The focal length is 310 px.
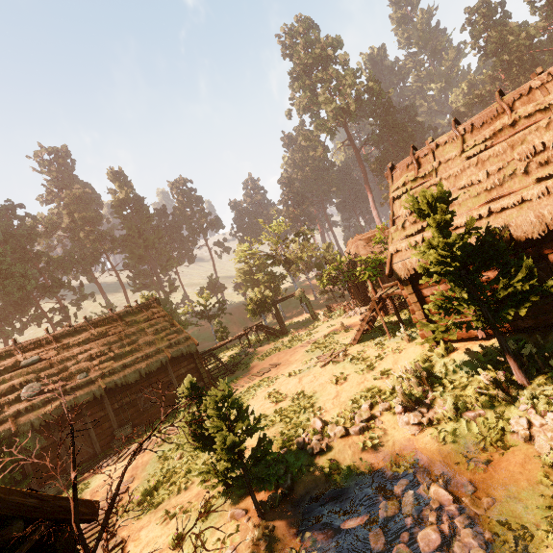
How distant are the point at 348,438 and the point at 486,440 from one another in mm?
3869

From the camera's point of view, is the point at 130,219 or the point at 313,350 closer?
the point at 313,350

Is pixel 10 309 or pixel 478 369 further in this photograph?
pixel 10 309

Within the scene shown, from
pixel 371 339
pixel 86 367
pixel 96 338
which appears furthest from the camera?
pixel 96 338

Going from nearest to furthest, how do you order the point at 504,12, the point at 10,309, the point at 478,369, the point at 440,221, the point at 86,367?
the point at 440,221
the point at 478,369
the point at 86,367
the point at 10,309
the point at 504,12

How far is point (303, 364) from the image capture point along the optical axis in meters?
18.0

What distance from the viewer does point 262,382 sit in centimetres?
1770

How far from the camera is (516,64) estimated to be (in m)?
49.6

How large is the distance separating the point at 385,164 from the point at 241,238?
3443cm

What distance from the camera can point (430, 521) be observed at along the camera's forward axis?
684cm

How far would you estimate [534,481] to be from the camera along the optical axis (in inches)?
256

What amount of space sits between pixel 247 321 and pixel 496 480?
161 feet

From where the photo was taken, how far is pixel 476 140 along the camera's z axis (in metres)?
12.0

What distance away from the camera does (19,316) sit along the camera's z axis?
43271mm

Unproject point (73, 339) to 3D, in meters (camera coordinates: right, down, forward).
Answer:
(-13.33, 4.09, 20.48)

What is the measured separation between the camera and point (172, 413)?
1981 centimetres

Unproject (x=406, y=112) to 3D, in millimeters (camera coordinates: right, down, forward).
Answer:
(27195, -34441, 63470)

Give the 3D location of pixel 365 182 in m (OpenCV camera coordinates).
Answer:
(19.16, -20.20, 65.16)

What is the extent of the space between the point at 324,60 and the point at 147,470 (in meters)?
72.8

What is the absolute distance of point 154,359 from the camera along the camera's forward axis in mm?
20228

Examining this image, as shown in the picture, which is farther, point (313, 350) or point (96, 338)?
point (96, 338)

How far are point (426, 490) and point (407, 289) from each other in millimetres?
6896

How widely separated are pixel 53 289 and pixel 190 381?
45188mm
